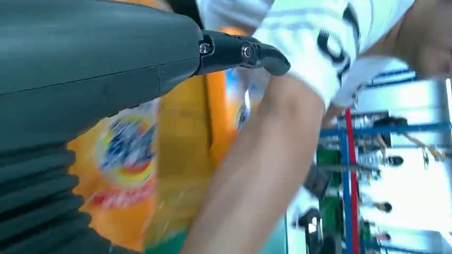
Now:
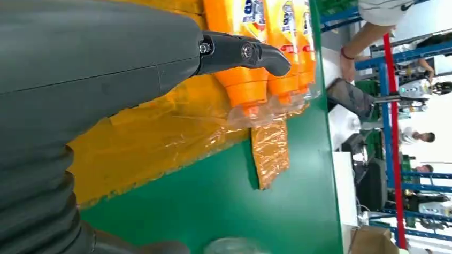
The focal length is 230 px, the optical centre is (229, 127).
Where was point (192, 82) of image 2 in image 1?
[137, 175]
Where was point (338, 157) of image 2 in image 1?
[293, 235]
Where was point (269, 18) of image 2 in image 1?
[226, 115]
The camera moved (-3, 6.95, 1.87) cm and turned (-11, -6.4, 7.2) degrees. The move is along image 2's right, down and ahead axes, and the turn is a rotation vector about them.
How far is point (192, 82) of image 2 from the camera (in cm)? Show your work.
In image 1: (137, 175)
Lens distortion: small
Without the rotation = (137, 175) rotated by (11, 6.4, -7.2) degrees = (171, 138)
Shift in y = 138 − 82 = 56 px
Pixels from centre = 138 − 127 = 11 px
Depth = (focal length × move down − pixels from centre × move ahead) ÷ shift = (230 × 6.95 − 11 × 1.87) ÷ 56 = (1598.5 − 20.57) ÷ 56 = 1577.93 ÷ 56 = 28.2 cm
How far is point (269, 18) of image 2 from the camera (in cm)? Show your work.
In image 1: (226, 115)
Lens distortion: small
Without the rotation = (226, 115) rotated by (11, 6.4, -7.2) degrees = (248, 68)
Shift in y = 68 − 18 = 50 px
Pixels from centre = 68 − 127 = -59 px
Depth = (focal length × move down − pixels from centre × move ahead) ÷ shift = (230 × 6.95 − (-59) × 1.87) ÷ 50 = (1598.5 − (-110.33)) ÷ 50 = 1708.83 ÷ 50 = 34.2 cm
